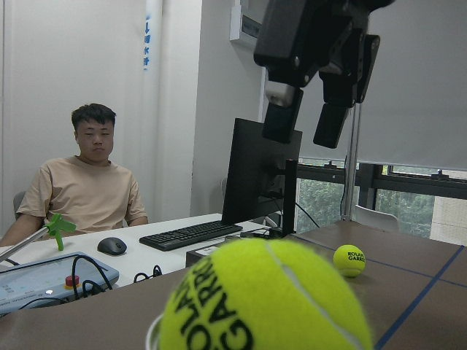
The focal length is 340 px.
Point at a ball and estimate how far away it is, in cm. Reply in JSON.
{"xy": [260, 293], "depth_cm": 9.1}
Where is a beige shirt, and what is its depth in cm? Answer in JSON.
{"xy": [93, 197], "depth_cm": 159.4}
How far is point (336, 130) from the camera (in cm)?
32.3
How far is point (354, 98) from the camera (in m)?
0.310
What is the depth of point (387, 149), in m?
2.268
